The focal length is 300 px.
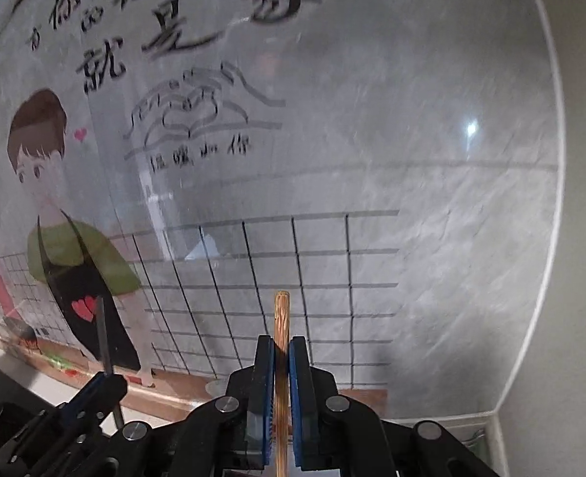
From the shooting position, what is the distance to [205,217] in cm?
24.6

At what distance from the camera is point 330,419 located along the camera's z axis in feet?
0.222

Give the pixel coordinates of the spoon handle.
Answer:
(102, 335)

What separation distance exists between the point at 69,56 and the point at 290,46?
0.236m

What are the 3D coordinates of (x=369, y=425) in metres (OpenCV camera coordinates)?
(0.019, 0.046, 0.062)

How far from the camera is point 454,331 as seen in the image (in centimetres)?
23.8

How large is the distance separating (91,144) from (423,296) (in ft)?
1.119

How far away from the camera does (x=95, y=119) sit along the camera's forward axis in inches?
8.97

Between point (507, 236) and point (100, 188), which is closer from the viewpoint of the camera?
point (507, 236)

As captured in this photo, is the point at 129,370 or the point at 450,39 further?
the point at 129,370

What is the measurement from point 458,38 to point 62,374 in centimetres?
80.0

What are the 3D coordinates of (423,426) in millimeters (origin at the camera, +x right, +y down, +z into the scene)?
(33, 46, 59)

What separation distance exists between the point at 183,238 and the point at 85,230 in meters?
0.140

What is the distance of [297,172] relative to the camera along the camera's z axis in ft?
0.707

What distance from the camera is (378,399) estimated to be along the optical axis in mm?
288

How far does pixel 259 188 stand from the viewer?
0.226 metres

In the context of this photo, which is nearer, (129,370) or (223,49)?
(223,49)

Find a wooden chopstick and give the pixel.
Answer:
(280, 404)

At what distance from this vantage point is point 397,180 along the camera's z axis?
20.2 cm
